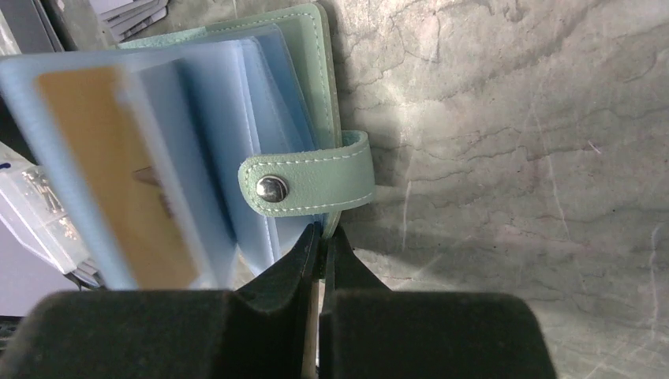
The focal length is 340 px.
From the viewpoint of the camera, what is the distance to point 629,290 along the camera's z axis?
0.094 m

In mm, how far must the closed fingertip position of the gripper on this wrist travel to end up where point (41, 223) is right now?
431

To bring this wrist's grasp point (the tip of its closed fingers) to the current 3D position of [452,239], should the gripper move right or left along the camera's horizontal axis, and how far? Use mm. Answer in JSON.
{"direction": "right", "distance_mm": 45}

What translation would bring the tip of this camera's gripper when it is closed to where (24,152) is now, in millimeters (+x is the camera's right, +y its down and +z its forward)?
(-166, -38, 35)

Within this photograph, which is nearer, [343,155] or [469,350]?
[469,350]

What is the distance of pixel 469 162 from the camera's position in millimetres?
102

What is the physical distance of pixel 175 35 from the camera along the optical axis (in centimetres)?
14.2

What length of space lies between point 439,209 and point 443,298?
3.42 inches

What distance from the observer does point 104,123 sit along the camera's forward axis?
9.3 cm

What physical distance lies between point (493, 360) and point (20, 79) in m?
0.107

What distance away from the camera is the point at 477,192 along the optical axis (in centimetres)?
10.5

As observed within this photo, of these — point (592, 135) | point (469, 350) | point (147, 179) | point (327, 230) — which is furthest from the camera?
point (327, 230)

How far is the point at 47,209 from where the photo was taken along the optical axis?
404mm

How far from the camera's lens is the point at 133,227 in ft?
0.334

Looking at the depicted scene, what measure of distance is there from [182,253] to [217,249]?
17 mm

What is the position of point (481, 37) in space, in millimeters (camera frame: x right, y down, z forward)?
(35, -37, 84)

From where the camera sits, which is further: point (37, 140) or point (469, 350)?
point (37, 140)

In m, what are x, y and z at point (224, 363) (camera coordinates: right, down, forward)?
(-0.011, 0.016, 0.032)

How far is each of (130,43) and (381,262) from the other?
15.8cm

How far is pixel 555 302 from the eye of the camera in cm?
10.9

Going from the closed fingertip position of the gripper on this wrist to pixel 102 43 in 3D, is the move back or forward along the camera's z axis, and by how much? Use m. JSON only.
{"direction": "forward", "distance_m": 0.035}

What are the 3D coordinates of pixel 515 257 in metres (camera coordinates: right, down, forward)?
(0.056, 0.022, 0.109)

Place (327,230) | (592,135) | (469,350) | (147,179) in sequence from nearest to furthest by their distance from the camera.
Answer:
(469,350) → (592,135) → (147,179) → (327,230)

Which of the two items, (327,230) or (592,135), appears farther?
(327,230)

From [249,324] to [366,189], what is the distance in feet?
0.250

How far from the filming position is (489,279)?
119mm

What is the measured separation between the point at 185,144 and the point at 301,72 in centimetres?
4.6
